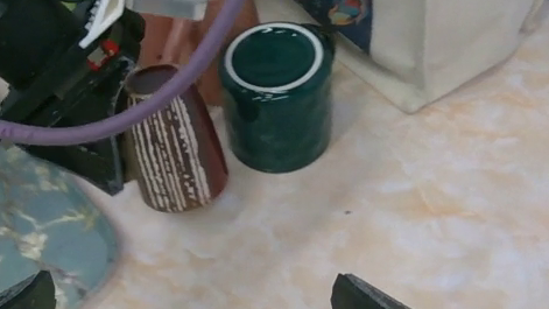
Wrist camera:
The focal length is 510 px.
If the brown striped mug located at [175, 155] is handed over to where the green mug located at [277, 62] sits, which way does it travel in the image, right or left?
Right
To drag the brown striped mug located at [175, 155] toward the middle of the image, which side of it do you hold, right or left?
Right
